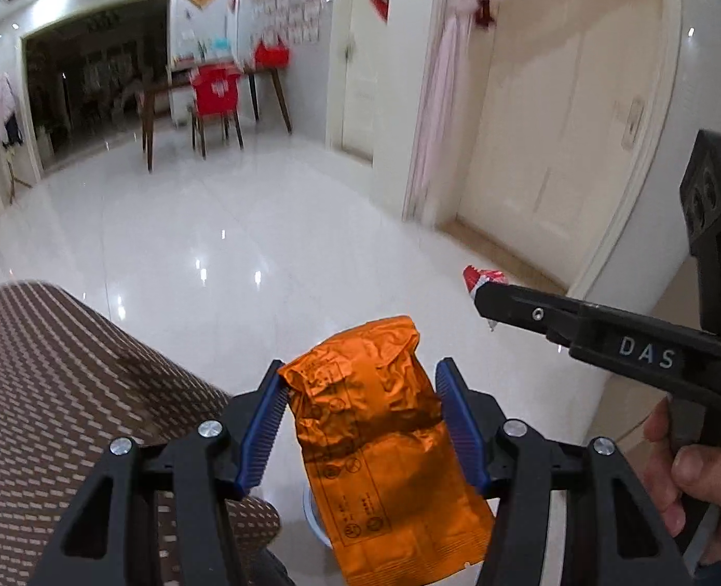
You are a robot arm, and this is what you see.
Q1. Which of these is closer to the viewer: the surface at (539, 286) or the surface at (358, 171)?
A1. The surface at (539, 286).

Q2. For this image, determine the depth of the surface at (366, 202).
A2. About 1.89 m.

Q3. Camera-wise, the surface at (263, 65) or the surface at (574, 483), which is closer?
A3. The surface at (574, 483).

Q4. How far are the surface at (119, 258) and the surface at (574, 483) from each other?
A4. About 1.85 m.

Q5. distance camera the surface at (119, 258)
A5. About 1.33 m.

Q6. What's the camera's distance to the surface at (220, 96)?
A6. About 2.11 m.

